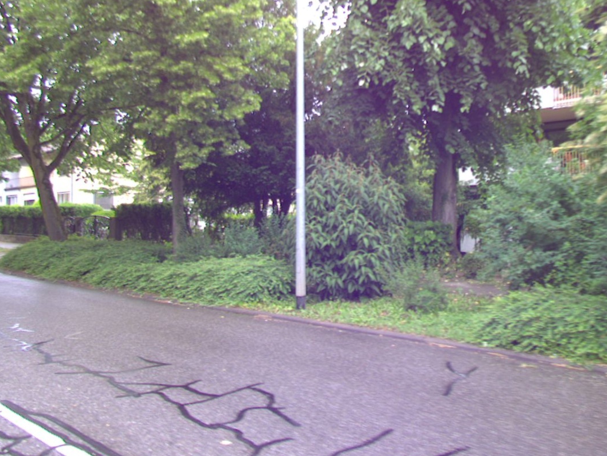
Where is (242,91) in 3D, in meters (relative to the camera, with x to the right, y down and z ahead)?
(-1.31, -2.86, 12.36)

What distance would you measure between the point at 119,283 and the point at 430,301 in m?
7.34

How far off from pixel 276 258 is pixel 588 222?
7.56 m

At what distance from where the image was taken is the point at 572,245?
752 centimetres

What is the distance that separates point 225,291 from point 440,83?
6.24 meters

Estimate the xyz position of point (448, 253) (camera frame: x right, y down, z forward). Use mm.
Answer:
(3636, 623, 14125)

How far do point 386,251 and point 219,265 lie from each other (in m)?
3.63

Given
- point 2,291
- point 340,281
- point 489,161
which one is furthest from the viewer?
point 489,161

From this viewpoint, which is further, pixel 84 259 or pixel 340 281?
pixel 84 259

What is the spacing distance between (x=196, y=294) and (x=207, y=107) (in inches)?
141

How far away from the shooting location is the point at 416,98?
13335 millimetres

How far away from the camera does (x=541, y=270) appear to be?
744cm

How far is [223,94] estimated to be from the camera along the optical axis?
39.8ft

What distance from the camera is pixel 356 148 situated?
17.7m

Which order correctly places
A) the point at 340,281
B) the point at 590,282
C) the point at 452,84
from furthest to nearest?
the point at 452,84 → the point at 340,281 → the point at 590,282

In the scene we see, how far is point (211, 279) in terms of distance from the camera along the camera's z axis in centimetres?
1148

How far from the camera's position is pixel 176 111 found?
11.7 metres

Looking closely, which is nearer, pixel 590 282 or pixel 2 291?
pixel 590 282

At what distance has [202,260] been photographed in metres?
13.1

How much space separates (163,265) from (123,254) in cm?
105

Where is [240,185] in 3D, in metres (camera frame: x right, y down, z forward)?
(-1.96, -1.32, 18.36)

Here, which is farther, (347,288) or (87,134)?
(87,134)

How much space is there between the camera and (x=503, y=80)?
514 inches
